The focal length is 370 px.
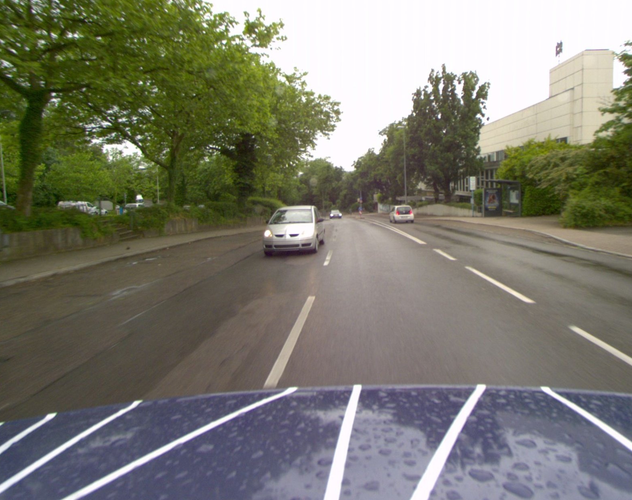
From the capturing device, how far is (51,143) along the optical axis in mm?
19117

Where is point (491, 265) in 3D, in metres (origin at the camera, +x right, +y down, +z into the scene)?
(4.40, 0.39, 8.78)

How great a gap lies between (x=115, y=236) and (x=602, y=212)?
67.0 feet

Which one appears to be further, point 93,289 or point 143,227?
point 143,227

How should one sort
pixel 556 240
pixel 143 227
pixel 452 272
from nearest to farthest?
pixel 452 272 < pixel 556 240 < pixel 143 227

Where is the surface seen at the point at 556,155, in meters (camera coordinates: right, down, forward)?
(13.46, -5.15, 18.48)

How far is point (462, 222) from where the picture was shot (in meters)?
26.0

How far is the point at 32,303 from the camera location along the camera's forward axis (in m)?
7.58

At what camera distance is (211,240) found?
18.6 meters

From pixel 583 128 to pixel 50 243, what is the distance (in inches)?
1482

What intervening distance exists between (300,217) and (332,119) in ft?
45.2

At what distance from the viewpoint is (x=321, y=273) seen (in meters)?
8.88

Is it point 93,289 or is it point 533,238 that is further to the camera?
point 533,238

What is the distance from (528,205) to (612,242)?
14.0 m

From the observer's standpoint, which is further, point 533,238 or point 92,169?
point 92,169

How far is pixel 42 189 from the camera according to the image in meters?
68.5

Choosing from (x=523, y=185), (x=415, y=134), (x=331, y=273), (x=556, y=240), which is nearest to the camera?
(x=331, y=273)

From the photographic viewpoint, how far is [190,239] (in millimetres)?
18246

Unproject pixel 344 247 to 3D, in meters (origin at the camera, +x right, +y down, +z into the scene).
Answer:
(1.14, -0.12, 13.55)

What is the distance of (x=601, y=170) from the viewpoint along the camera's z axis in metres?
16.1

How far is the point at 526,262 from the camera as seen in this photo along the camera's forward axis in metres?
8.98

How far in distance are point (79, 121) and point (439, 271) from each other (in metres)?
18.3

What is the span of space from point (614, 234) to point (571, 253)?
5.25 meters
